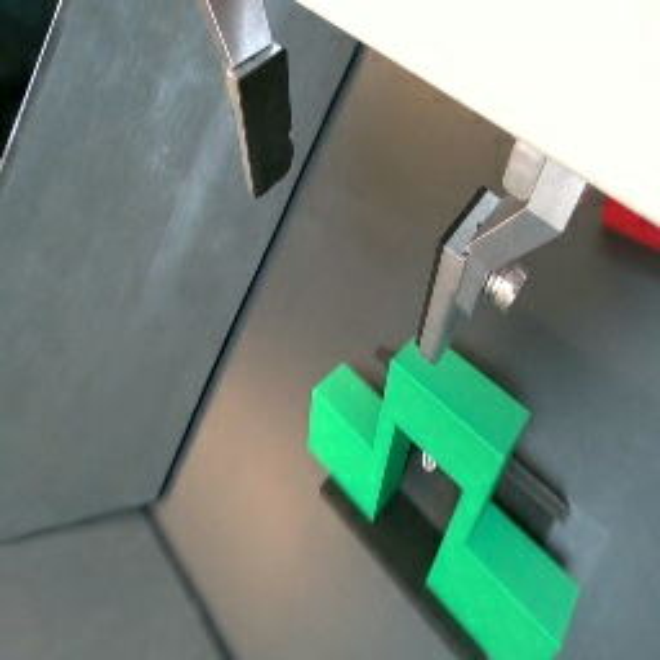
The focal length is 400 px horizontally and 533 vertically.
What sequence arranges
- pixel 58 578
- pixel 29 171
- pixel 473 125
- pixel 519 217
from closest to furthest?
pixel 519 217, pixel 473 125, pixel 29 171, pixel 58 578

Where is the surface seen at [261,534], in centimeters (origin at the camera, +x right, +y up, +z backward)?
(-5.1, -12.8, -33.2)

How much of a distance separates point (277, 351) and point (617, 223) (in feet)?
0.82

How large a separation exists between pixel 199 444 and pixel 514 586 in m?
0.28

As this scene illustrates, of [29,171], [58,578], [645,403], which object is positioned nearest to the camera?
[645,403]

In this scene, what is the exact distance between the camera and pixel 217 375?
37.8 cm

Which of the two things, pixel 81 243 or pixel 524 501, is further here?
pixel 81 243

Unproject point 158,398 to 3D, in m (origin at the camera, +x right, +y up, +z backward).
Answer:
(-0.151, -0.047, -0.368)

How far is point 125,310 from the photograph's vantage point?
13.87 inches

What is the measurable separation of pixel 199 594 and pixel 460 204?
1.075 ft

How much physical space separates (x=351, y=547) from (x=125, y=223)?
10.69 inches

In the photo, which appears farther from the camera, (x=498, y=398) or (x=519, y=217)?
(x=498, y=398)

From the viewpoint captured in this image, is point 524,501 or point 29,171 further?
point 29,171

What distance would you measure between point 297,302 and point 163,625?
235mm

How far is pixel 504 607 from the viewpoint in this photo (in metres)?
0.20

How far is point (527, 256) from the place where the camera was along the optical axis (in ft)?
0.87

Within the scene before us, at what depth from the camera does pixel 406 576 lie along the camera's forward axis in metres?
0.24

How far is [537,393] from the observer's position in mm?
251

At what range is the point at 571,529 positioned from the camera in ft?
0.77

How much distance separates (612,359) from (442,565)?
0.14 m

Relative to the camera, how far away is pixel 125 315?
1.158 ft

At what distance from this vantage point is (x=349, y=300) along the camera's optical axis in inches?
12.73

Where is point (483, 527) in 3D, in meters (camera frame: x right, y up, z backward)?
(0.086, -0.079, -0.213)
